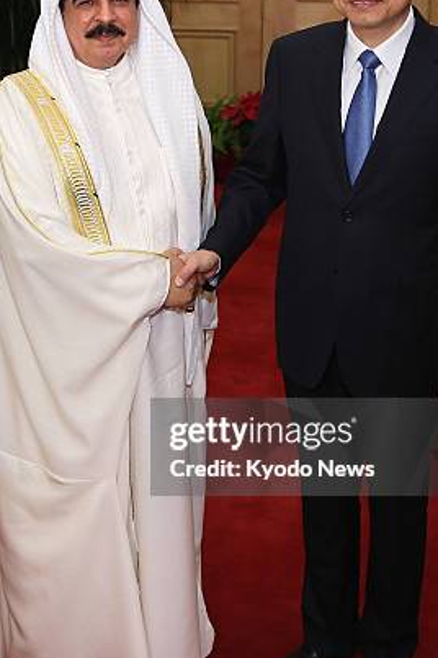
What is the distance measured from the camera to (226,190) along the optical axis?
274 centimetres

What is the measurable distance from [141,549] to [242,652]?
472mm

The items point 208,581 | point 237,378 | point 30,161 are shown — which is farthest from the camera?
point 237,378

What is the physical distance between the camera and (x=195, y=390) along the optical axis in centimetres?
278

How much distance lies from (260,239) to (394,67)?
12.6ft

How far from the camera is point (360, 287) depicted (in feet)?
8.16

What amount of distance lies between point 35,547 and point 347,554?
0.63 meters

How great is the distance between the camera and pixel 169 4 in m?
7.62

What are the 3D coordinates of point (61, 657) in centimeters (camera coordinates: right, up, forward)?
(-31, -65, 271)

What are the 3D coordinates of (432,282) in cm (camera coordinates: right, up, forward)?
(39, 9, 249)

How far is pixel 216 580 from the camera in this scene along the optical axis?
3270 mm

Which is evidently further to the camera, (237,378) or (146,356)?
(237,378)

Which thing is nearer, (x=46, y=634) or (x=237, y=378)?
(x=46, y=634)

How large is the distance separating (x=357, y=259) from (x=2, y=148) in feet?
2.22

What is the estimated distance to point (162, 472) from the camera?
2632 mm

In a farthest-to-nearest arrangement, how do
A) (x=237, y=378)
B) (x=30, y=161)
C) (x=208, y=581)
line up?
1. (x=237, y=378)
2. (x=208, y=581)
3. (x=30, y=161)

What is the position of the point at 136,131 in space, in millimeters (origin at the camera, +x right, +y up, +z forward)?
(-159, 380, 2608)

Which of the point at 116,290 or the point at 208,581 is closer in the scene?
the point at 116,290

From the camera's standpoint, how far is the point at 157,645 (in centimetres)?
270

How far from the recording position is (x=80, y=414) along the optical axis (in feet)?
8.30

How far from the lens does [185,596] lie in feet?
8.82

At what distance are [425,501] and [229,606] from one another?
26.9 inches

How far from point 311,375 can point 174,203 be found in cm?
42
